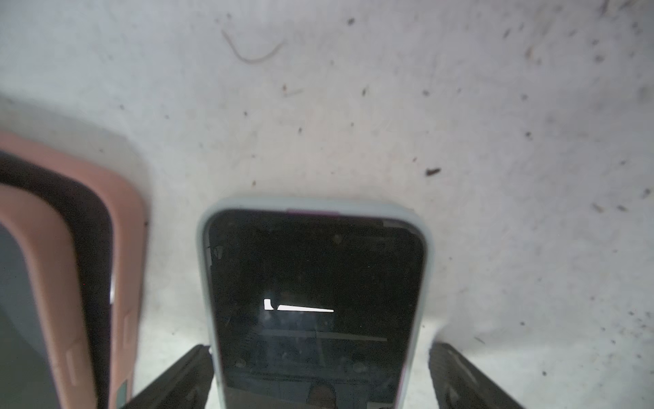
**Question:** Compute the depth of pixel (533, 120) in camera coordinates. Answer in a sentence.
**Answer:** In this image, the depth of pixel (533, 120) is roughly 64 millimetres.

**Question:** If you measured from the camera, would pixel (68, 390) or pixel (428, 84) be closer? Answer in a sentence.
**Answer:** Between pixel (68, 390) and pixel (428, 84), the one that comes first in depth is pixel (428, 84).

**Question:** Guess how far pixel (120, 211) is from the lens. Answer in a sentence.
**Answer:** Pixel (120, 211) lies at roughly 71 millimetres from the camera.

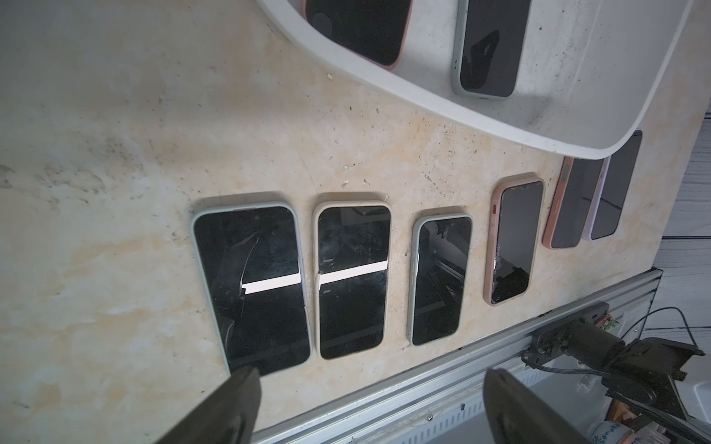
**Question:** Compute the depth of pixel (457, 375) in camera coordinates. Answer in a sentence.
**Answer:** In this image, the depth of pixel (457, 375) is roughly 347 millimetres.

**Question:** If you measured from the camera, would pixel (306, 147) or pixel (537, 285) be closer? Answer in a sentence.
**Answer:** Between pixel (306, 147) and pixel (537, 285), the one that comes first in depth is pixel (306, 147).

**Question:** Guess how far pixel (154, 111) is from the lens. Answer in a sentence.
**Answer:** Pixel (154, 111) lies at roughly 155 millimetres from the camera.

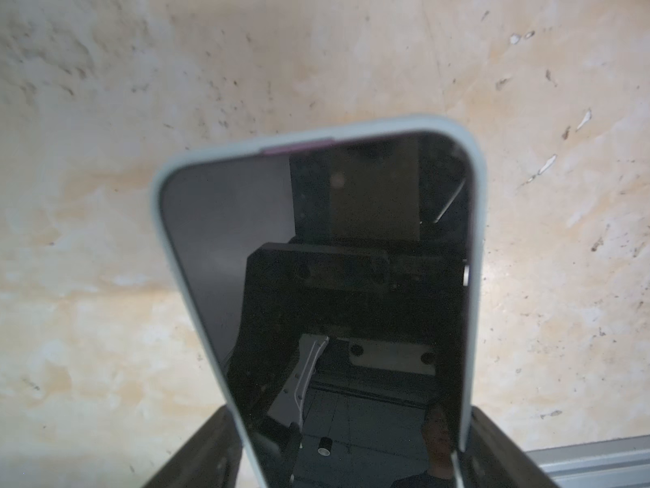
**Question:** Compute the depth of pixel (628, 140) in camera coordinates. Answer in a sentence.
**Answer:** In this image, the depth of pixel (628, 140) is roughly 117 millimetres.

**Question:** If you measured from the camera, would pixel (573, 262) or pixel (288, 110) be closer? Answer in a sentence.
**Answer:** Between pixel (573, 262) and pixel (288, 110), the one that comes first in depth is pixel (288, 110).

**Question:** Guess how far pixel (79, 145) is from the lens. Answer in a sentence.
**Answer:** Pixel (79, 145) lies at roughly 115 millimetres from the camera.

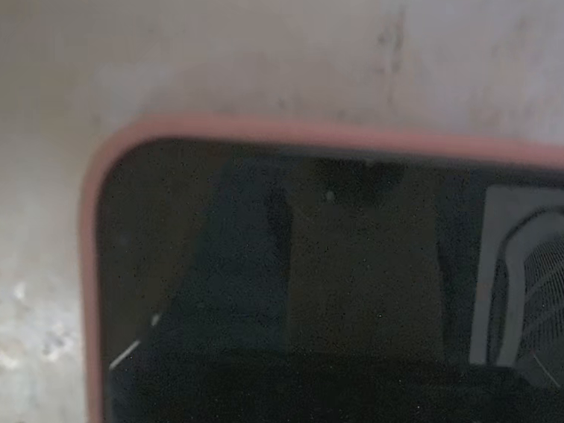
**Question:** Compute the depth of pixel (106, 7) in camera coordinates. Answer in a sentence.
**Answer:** In this image, the depth of pixel (106, 7) is roughly 69 millimetres.

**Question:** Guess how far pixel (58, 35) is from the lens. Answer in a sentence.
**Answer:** Pixel (58, 35) lies at roughly 70 millimetres from the camera.

